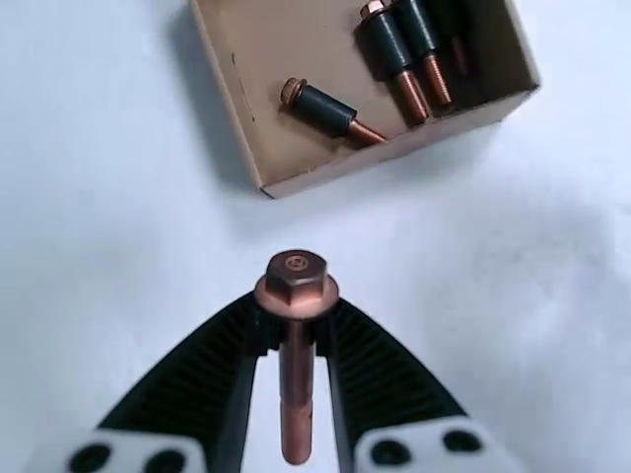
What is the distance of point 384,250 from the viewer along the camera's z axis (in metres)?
0.276

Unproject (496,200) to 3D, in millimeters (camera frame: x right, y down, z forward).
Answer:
(110, -22, 271)

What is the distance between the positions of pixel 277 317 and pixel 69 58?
10.95 inches

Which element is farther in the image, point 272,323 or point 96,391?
point 96,391

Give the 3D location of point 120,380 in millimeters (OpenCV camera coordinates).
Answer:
(-126, 93, 288)

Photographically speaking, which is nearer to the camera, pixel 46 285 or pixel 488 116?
pixel 488 116

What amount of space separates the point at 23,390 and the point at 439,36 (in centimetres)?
34.6

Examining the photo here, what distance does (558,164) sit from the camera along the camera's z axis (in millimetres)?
268

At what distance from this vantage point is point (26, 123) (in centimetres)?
30.3

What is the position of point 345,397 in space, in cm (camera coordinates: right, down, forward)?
(0.6, 3.3, 9.1)

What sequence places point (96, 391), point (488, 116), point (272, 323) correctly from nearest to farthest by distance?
point (272, 323) < point (488, 116) < point (96, 391)

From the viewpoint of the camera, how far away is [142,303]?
0.948ft

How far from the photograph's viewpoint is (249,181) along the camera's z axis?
286 mm

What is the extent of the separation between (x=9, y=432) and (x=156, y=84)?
25.1cm

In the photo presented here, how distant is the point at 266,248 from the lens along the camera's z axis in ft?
0.927

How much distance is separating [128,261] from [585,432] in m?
0.299

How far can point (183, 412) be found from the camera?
0.086m

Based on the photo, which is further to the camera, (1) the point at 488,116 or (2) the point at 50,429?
(2) the point at 50,429

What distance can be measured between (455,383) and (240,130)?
0.193 meters

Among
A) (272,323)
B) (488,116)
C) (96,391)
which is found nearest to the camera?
(272,323)

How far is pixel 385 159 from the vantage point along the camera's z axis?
0.885ft

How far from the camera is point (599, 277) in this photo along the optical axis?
0.264m

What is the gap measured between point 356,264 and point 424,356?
2.71 inches
